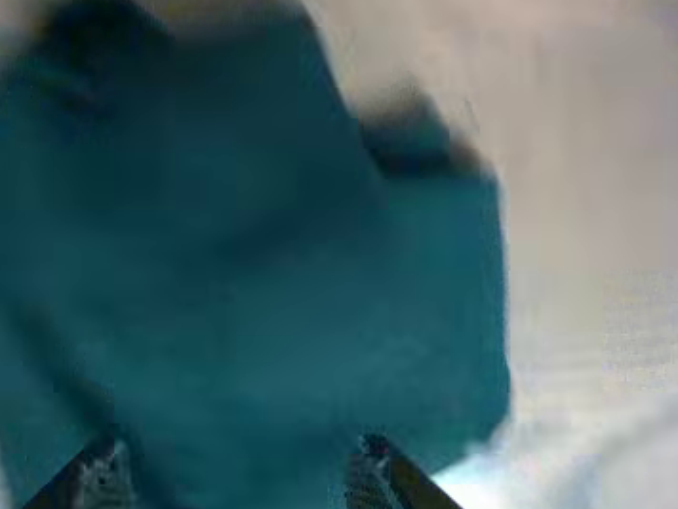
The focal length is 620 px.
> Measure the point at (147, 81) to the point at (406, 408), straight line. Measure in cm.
17.1 cm
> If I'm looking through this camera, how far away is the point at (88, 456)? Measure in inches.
3.1 in
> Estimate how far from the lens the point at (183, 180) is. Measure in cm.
23.8 cm
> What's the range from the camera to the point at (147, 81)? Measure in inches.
9.3 in
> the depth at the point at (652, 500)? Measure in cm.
31.8 cm
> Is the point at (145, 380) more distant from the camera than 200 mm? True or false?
true
